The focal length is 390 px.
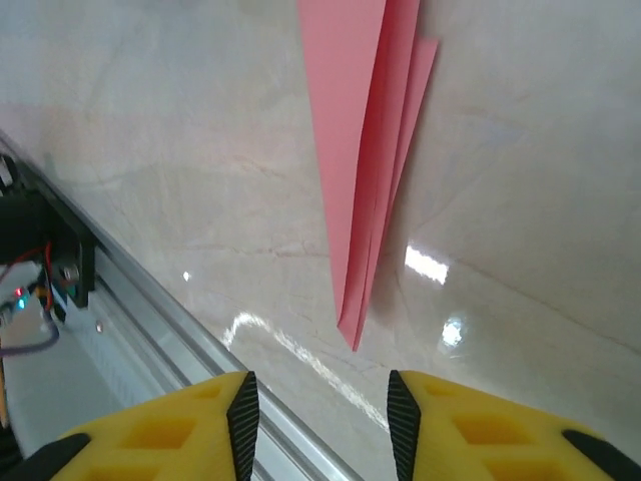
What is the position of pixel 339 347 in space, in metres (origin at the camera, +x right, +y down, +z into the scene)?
(0.008, 0.038, 0.144)

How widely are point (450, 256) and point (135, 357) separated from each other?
248 mm

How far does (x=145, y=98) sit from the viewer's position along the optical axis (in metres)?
0.213

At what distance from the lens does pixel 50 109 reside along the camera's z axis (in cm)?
32.5

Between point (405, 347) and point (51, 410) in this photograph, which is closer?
point (405, 347)

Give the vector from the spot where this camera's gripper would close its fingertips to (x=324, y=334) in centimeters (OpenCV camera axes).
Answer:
(0.2, 0.0, 5.5)

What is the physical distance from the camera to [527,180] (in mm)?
94

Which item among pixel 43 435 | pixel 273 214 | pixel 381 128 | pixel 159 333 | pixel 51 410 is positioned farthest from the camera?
pixel 43 435

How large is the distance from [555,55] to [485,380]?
0.271 feet

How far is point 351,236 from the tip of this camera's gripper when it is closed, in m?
0.051

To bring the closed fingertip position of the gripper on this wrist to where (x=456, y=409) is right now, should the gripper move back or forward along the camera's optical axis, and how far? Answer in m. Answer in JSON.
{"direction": "back", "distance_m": 0.023}

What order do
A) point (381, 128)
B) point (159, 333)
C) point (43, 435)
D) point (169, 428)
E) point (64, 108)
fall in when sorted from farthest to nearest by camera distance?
1. point (43, 435)
2. point (64, 108)
3. point (159, 333)
4. point (381, 128)
5. point (169, 428)

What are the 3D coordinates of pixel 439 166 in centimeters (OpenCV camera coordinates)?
(3.4, -2.1, 10.8)

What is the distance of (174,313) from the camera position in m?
0.228

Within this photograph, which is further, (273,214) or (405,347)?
(273,214)

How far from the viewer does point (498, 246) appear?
10.1 cm

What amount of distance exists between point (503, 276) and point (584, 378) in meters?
0.029

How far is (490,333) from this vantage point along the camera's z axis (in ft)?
0.346

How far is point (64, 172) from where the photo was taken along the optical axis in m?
0.326

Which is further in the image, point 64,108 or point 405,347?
point 64,108

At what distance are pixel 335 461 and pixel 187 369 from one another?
0.364ft

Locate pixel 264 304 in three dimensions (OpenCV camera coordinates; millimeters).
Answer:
(-22, 27, 169)

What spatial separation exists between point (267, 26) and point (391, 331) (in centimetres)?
11.7

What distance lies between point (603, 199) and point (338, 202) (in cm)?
7.3

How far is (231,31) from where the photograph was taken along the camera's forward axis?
0.157 metres

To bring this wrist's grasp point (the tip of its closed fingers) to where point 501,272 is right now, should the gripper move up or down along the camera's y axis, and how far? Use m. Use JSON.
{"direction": "up", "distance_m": 0.027}

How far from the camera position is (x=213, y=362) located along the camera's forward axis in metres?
0.207
